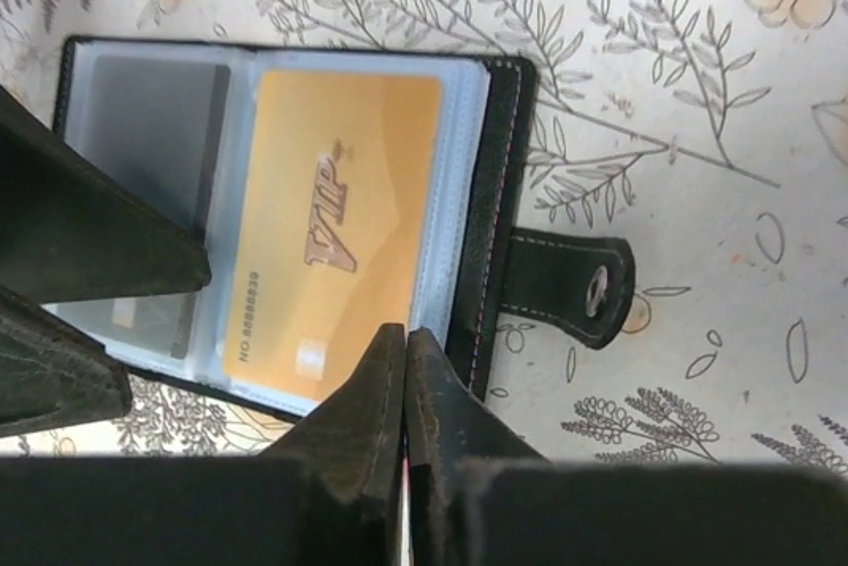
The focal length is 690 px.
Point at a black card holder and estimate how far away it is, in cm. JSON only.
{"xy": [550, 278], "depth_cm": 16.2}
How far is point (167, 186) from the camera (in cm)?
20.1
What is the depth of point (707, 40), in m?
0.153
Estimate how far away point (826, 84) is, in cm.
14.3
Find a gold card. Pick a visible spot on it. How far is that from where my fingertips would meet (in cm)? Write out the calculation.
Where the fingertips would meet: pixel (407, 343), depth ≈ 14.9 cm
Gold card: pixel (346, 124), depth ≈ 17.8 cm
Ahead = object depth − fingertip depth = 17.8 − 14.9 = 2.9 cm
Right of the fingertips ≈ -1.6 cm
Down from the fingertips ≈ -5.3 cm
Total distance = √(ahead² + right² + down²) = √(2.9² + (-1.6)² + (-5.3)²) = 6.2 cm
